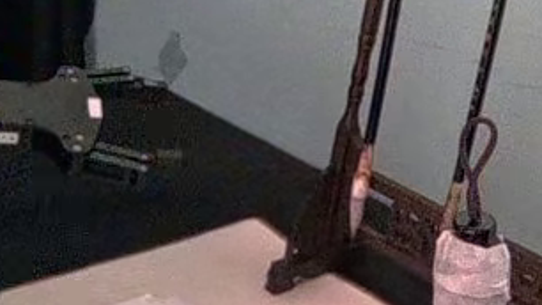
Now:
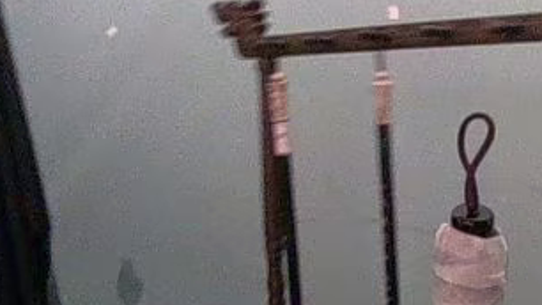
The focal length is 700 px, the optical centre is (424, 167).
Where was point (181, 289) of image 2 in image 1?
[226, 72]
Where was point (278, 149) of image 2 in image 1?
out of view
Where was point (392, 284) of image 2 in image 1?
[478, 95]
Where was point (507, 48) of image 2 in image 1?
out of view
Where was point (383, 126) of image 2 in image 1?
out of view
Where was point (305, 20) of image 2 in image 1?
out of view
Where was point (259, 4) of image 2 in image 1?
out of view
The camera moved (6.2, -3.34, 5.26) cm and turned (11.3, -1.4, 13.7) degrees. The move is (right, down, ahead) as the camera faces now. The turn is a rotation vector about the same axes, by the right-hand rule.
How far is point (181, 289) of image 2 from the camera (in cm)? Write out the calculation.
Same point in image 1: (226, 72)
Lens distortion: small
Without the rotation = (226, 72) rotated by (-11.3, 1.4, -13.7) degrees = (244, 257)
Disparity in x = 244 - 181 = 63 px
Pixels from centre = 244 - 424 = -180 px
Depth = (focal length × move right - pixels from centre × move ahead) / disparity = (700 × 6.2 - (-180) × 5.26) / 63 = (4340 - (-946.8)) / 63 = 5286.8 / 63 = 83.9 cm
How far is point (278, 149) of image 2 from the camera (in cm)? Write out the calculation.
Same point in image 1: out of view, so can't triangulate
Estimated depth ≈ 43.3 cm
